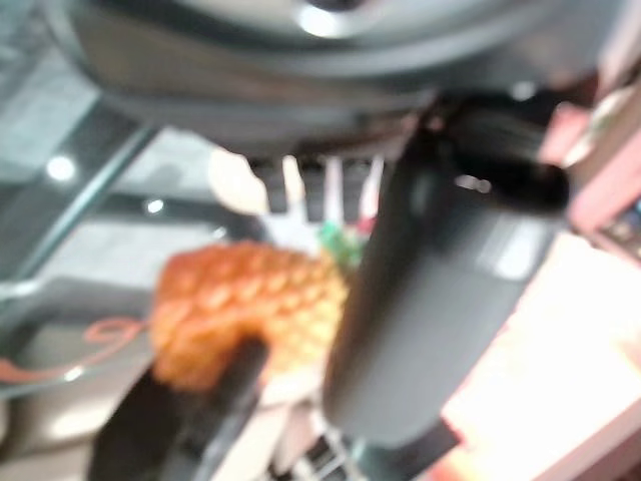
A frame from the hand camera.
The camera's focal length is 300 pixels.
depth reading for point (x=10, y=242) - 325 mm.
point (x=189, y=38) z distance from camera - 42 mm.
point (x=172, y=46) depth value - 43 mm.
nearer to lens (point (x=379, y=366) / point (x=73, y=209)) - Point (x=379, y=366).
point (x=458, y=100) depth estimate - 53 mm.
point (x=371, y=177) distance from lens - 133 mm.
dist point (x=371, y=177) to point (x=10, y=242) - 417 mm.
